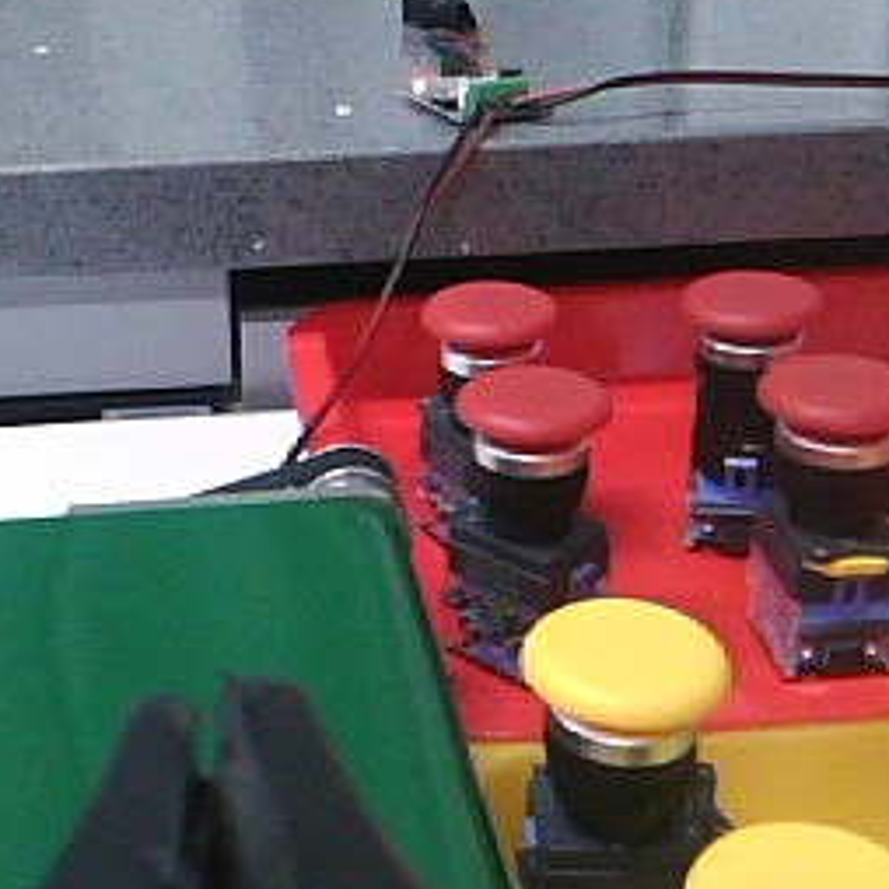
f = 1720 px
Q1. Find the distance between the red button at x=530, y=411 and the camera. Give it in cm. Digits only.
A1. 42

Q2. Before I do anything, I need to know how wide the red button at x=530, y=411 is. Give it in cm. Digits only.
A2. 4

